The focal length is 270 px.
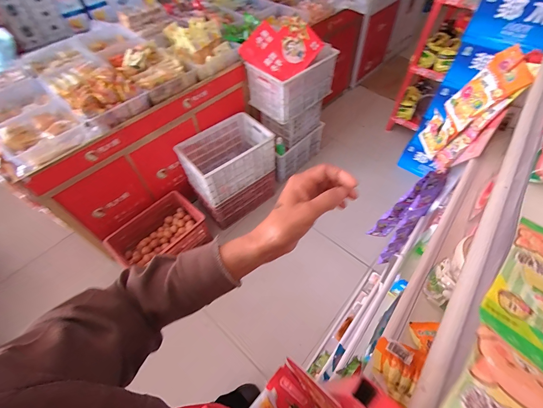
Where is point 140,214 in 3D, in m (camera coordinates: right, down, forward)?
(-0.741, 0.056, 1.501)

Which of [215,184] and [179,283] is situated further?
[215,184]

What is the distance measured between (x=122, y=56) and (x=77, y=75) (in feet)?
0.797

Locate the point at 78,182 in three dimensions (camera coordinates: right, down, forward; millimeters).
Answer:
(-858, -97, 1186)

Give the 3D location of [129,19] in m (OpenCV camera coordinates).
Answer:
(-0.814, -1.056, 1.527)

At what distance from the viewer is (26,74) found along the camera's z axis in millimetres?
1444

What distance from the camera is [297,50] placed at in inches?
56.52

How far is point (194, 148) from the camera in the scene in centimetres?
150.5

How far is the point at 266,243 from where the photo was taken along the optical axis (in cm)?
30.6

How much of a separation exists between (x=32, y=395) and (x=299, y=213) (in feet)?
0.840

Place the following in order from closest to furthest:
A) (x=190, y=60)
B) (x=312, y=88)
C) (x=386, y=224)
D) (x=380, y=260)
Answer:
1. (x=386, y=224)
2. (x=380, y=260)
3. (x=190, y=60)
4. (x=312, y=88)

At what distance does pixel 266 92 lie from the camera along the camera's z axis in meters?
1.524

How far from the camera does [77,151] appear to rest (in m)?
1.136

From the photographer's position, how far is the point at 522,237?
20.7 cm

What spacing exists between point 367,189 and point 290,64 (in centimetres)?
142.3

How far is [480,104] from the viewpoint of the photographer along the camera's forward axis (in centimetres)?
58.0

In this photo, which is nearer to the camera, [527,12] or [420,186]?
[420,186]

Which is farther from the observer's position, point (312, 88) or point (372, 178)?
point (372, 178)

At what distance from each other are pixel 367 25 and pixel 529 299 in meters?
2.600

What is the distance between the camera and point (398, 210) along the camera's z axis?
0.934 meters

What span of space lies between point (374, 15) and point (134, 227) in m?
2.434

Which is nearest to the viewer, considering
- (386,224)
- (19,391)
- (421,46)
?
(19,391)

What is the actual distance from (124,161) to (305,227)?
1.261 metres
